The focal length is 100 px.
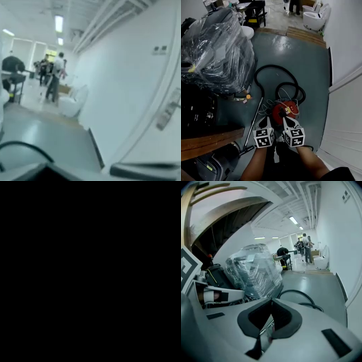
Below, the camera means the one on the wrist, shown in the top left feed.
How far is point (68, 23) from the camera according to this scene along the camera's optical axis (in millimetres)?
3397

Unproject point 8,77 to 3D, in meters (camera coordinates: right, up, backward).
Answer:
(-1.569, 0.350, -1.582)

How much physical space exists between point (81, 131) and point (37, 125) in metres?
0.85

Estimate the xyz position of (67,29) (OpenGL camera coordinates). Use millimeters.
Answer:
(-701, 2437, -3888)

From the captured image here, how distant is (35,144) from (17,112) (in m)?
0.78

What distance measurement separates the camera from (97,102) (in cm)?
207.9

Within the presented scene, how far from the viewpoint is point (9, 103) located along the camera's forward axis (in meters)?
1.47

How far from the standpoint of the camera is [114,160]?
1.00 m

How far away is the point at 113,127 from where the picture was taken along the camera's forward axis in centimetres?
132.4

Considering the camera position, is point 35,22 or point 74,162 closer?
point 74,162

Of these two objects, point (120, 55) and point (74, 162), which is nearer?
point (74, 162)

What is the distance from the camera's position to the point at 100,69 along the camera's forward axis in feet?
8.46

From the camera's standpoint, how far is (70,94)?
11.799ft

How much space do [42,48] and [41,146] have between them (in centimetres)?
538.6

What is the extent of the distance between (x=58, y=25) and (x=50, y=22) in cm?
87.6

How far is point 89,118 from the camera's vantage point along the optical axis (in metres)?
2.11

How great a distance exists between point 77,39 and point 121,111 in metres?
4.16

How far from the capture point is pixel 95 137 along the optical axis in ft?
5.22

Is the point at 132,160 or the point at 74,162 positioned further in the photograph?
the point at 74,162

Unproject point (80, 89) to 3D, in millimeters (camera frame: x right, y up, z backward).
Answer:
(-289, 23, -3099)

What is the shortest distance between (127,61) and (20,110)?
1.93 m

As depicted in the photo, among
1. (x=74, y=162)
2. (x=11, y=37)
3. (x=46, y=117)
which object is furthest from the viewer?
(x=11, y=37)

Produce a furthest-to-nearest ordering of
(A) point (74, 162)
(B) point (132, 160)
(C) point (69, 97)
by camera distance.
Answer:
(C) point (69, 97) → (A) point (74, 162) → (B) point (132, 160)
